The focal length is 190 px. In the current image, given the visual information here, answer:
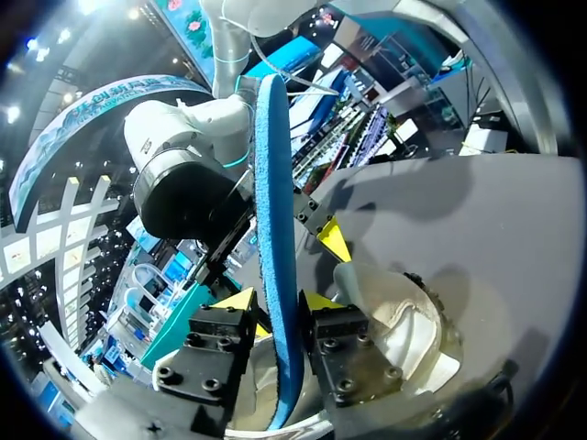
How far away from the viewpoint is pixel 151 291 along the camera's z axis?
4267mm

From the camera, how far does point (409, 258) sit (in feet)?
0.636

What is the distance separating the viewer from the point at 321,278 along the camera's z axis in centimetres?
32.9

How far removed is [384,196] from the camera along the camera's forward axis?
0.342 meters

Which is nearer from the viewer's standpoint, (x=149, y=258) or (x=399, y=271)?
(x=399, y=271)

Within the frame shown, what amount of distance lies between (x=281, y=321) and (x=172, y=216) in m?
0.106

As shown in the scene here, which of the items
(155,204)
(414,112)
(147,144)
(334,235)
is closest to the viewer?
(155,204)

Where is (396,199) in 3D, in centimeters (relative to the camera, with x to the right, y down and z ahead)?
(19.2, -3.5, 30.0)

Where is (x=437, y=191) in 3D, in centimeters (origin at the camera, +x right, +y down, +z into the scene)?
(21.8, -4.1, 21.6)

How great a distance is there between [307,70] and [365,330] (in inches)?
109.83

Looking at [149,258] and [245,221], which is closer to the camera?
[245,221]

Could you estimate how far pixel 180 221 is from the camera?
134 millimetres

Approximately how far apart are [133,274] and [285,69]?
586.6 cm

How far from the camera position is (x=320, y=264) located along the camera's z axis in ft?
1.202

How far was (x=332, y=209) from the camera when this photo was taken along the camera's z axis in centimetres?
53.3

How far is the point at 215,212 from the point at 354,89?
2.329 m

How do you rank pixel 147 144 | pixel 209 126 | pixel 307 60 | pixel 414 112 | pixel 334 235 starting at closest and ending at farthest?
pixel 334 235, pixel 147 144, pixel 209 126, pixel 307 60, pixel 414 112

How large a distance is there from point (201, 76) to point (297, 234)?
5476mm

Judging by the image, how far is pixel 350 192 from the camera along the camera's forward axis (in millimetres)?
511

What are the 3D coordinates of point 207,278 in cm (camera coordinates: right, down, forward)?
(-7.6, 5.7, 17.0)

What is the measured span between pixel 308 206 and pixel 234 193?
0.206ft

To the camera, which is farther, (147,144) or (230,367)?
(147,144)

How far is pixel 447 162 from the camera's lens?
0.742ft
